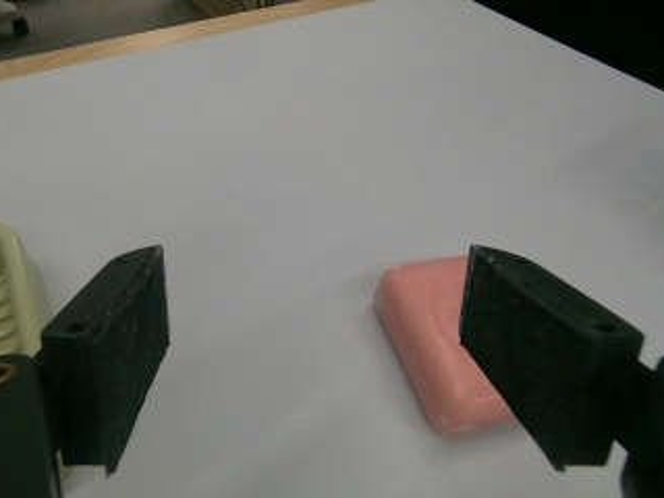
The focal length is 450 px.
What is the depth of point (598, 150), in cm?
33.9
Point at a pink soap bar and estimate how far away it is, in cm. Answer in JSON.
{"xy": [418, 295], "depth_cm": 20.4}
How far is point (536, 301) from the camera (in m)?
0.077
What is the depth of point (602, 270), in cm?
26.0
